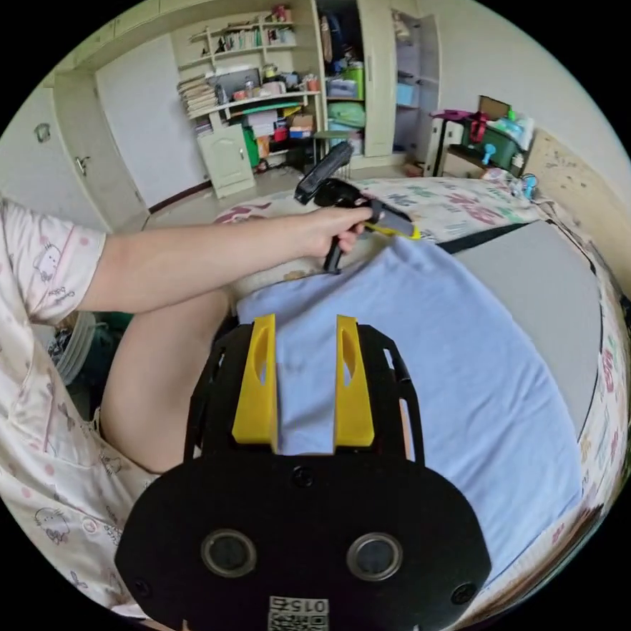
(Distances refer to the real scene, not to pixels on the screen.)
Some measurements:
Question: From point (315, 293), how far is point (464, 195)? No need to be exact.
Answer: 83cm.

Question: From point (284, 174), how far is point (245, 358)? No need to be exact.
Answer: 262cm.

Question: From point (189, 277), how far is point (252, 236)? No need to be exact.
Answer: 9cm.

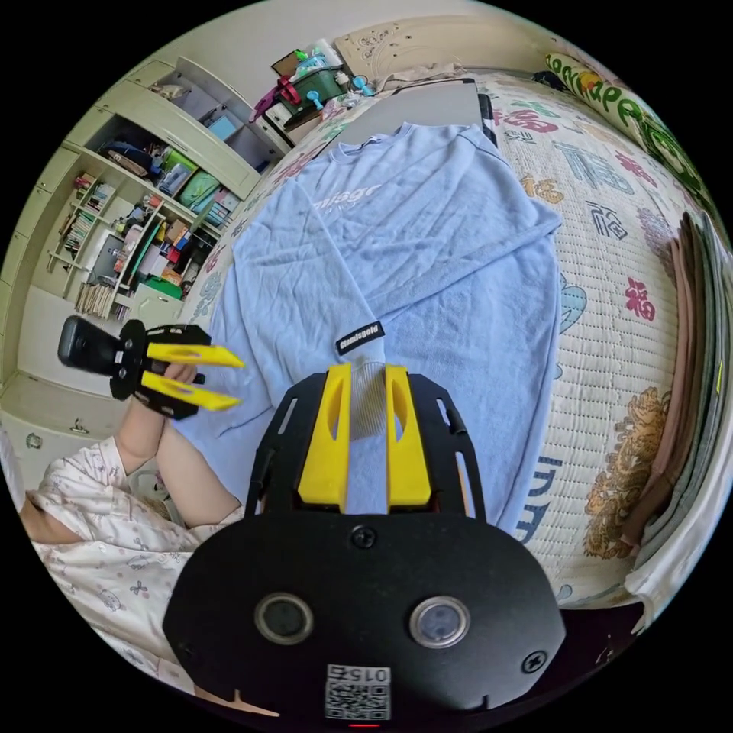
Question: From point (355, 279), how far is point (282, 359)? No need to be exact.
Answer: 13cm.

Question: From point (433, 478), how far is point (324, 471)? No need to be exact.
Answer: 4cm.

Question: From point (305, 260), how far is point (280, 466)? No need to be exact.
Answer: 30cm.

